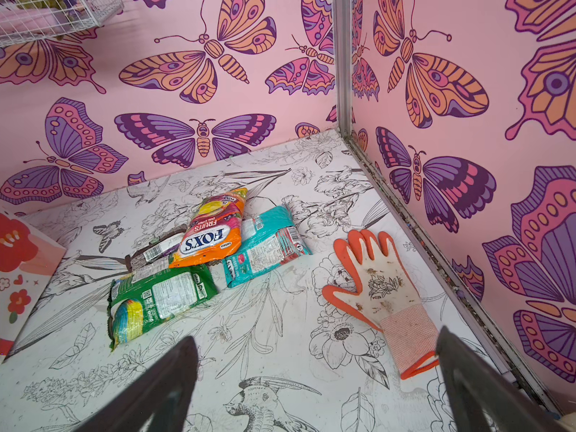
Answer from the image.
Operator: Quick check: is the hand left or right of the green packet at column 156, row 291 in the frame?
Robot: Right.
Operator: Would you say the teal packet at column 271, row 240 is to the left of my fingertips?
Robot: Yep.
